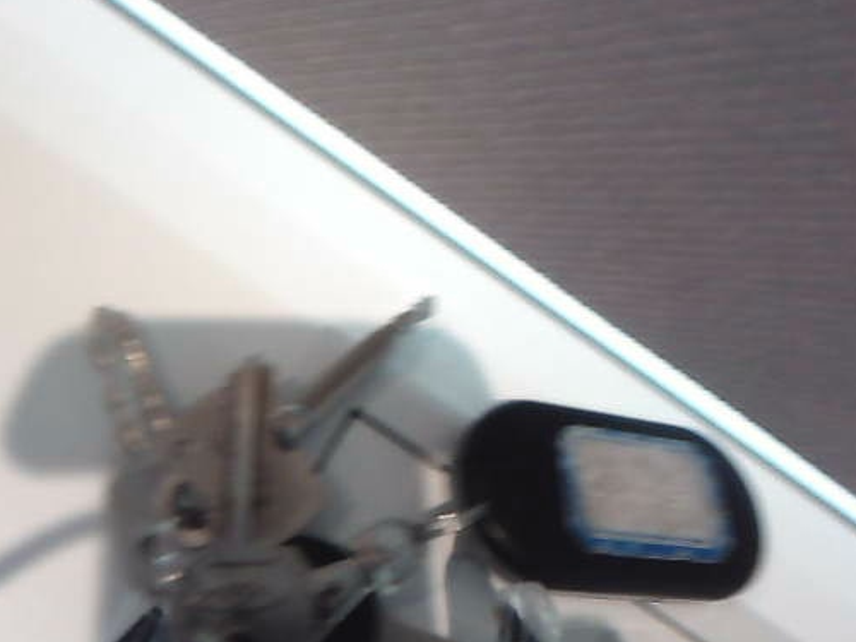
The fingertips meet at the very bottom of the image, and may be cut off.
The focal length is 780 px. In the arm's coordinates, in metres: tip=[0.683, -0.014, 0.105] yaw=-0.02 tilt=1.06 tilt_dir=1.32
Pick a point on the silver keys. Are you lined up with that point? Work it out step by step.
Silver keys: pixel (240, 475)
Spot straight below the gripper: (284, 634)
Gap right in the picture ≈ -0.008 m
Gap up in the picture ≈ 0.026 m
Picture right, in the arm's axes = (cos(yaw), sin(yaw)) = (cos(-0.02), sin(-0.02)) = (1.000, -0.020)
Picture up, in the arm's axes = (-sin(yaw), cos(yaw)) = (0.020, 1.000)
Move = gap right × picture right + gap up × picture up = -0.008 × (1.000, -0.020) + 0.026 × (0.020, 1.000) = (-0.007, 0.026) m
Target = tip + move = (0.683, -0.014) + (-0.007, 0.026) = (0.676, 0.012) m
Length of the move = √((-0.007)² + 0.026²) = 0.027 m
Lined up (within 0.02 m)? 0.027 ≥ 0.02, so no
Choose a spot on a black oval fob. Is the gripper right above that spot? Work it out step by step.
Black oval fob: pixel (617, 499)
Spot straight below the gripper: (284, 634)
Gap right in the picture ≈ 0.062 m
Gap up in the picture ≈ 0.028 m
Picture right, in the arm's axes = (cos(yaw), sin(yaw)) = (cos(-0.02), sin(-0.02)) = (1.000, -0.020)
Picture up, in the arm's axes = (-sin(yaw), cos(yaw)) = (0.020, 1.000)
Move = gap right × picture right + gap up × picture up = 0.062 × (1.000, -0.020) + 0.028 × (0.020, 1.000) = (0.063, 0.027) m
Target = tip + move = (0.683, -0.014) + (0.063, 0.027) = (0.746, 0.013) m
Length of the move = √(0.063² + 0.027²) = 0.069 m
Lined up (within 0.02 m)? 0.069 ≥ 0.02, so no
